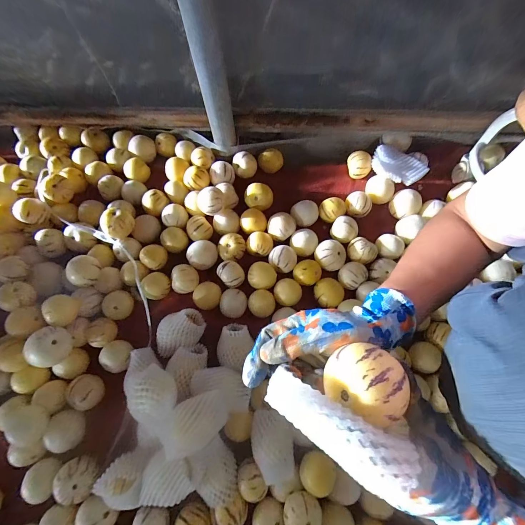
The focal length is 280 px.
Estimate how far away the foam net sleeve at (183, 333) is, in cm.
49.9
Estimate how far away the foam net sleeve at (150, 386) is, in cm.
42.8
